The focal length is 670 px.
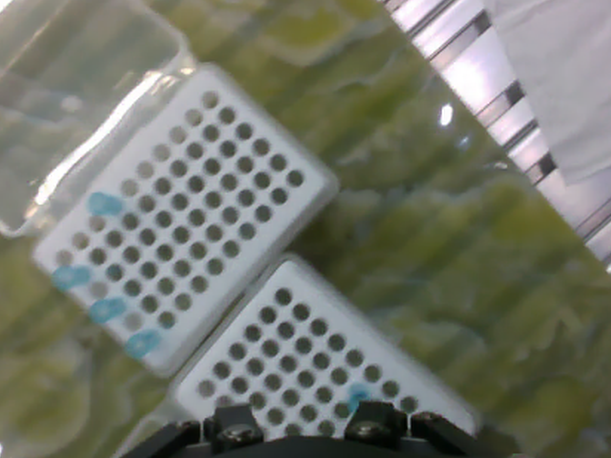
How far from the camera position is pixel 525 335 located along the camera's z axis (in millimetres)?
350

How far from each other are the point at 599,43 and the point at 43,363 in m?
0.339

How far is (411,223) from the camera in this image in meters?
0.353

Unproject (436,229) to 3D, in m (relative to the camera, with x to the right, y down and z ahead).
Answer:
(0.069, 0.000, 0.352)

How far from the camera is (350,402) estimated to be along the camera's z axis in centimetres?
29.3

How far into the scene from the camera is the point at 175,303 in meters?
0.297

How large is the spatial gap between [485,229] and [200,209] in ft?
0.496

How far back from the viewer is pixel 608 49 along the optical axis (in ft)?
1.158

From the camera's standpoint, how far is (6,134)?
35.8 cm

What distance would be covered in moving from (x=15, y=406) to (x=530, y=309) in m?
0.275

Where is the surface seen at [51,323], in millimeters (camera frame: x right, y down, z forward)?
(-134, 50, 357)

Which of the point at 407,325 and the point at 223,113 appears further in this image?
the point at 407,325

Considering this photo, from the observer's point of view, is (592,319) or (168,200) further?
(592,319)

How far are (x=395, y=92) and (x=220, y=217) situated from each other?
122mm

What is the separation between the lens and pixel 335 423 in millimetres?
293

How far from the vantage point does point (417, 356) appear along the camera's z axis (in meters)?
0.351

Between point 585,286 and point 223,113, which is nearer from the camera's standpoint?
point 223,113

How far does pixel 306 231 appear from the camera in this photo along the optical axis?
35.4 cm

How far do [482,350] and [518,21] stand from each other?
175mm

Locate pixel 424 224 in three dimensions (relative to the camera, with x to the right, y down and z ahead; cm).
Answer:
(6.3, -0.2, 35.2)

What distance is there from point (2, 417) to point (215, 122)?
197 mm
